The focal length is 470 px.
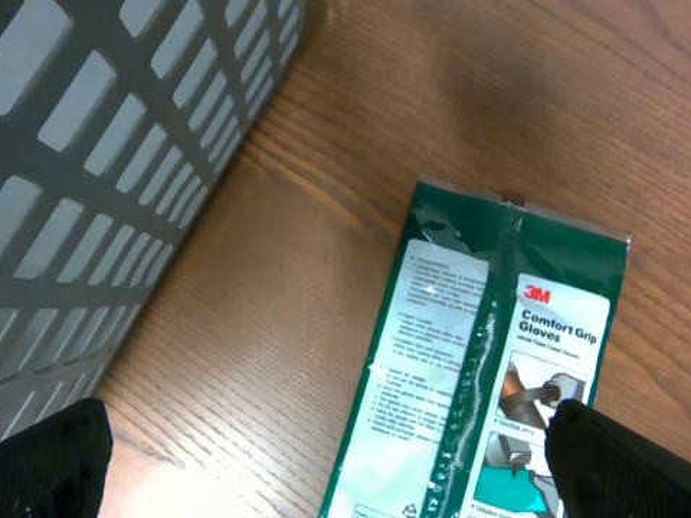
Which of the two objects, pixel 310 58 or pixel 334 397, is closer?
pixel 334 397

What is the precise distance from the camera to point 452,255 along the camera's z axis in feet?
0.95

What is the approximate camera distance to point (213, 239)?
299 millimetres

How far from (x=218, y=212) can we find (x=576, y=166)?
237 mm

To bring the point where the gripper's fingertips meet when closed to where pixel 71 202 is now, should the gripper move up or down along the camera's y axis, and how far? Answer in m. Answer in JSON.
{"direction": "up", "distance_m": 0.052}

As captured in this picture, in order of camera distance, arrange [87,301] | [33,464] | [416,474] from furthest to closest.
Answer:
[416,474]
[87,301]
[33,464]

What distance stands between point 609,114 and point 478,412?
0.706ft

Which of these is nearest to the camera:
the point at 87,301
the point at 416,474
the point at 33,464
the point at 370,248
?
the point at 33,464

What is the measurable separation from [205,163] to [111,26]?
0.379 feet

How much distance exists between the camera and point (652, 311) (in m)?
0.30

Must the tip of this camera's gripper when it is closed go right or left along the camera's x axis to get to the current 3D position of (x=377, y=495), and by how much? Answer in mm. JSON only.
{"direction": "right", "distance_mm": 23}

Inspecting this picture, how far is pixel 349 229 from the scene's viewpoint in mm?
302

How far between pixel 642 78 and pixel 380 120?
18.1cm

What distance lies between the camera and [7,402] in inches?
6.61

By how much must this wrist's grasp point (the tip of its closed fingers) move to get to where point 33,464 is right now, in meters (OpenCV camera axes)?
(-0.044, -0.002, -0.025)

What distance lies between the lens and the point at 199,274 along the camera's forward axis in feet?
0.97

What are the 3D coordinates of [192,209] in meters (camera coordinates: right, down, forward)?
(-0.083, -0.027, 0.250)

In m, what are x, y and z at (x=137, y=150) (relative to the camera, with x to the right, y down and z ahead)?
(-0.074, -0.039, 0.163)

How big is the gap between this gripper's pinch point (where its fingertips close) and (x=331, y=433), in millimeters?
202

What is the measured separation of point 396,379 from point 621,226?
0.18m

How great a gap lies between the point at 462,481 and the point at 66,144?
0.25 meters

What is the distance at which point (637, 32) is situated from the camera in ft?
1.07

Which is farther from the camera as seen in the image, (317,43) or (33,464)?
(317,43)

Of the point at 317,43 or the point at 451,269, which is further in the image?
the point at 317,43

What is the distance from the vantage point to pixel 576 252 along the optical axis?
0.970ft

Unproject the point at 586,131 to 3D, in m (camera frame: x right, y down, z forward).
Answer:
(0.160, -0.085, 0.315)

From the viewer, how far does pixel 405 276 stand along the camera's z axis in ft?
0.95
